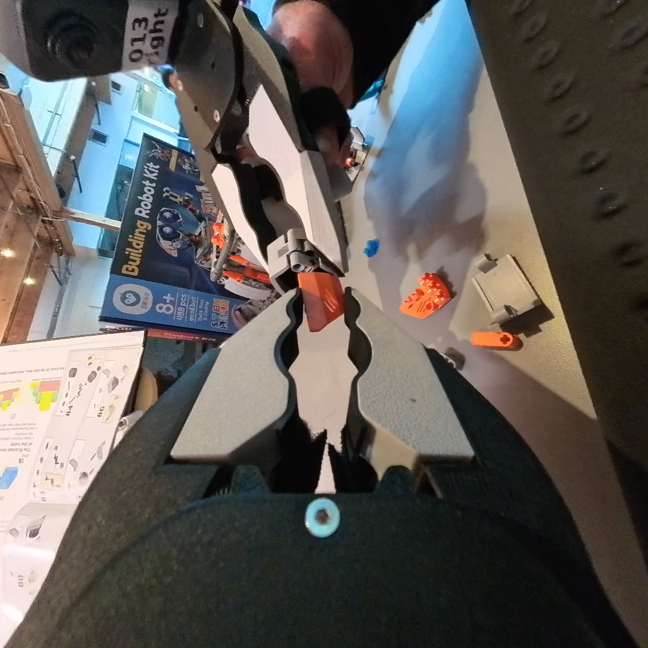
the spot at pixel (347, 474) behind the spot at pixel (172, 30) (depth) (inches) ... 3.7
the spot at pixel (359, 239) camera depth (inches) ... 11.4
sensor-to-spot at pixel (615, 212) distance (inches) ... 4.3
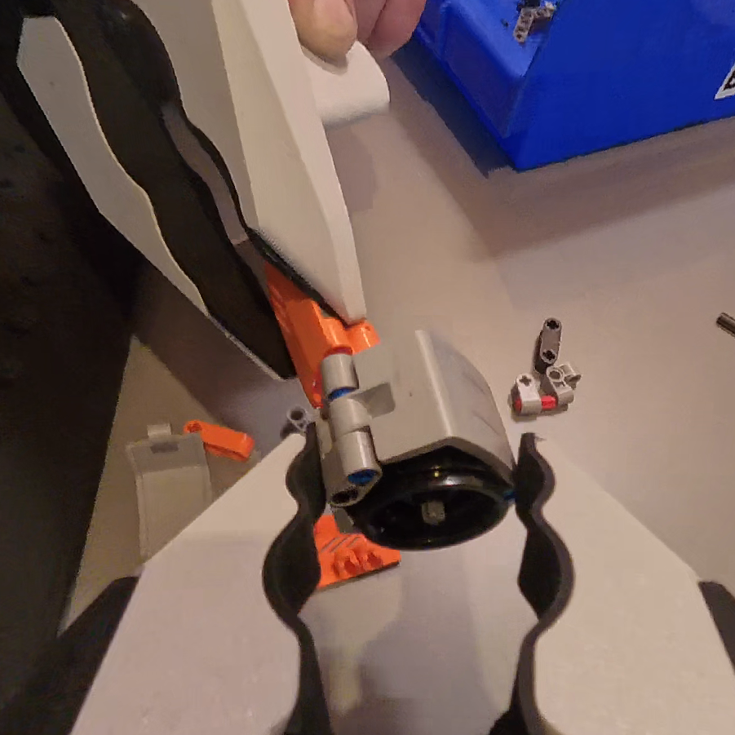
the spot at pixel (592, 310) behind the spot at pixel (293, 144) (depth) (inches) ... 5.9
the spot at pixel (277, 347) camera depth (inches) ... 6.3
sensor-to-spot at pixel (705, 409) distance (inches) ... 10.2
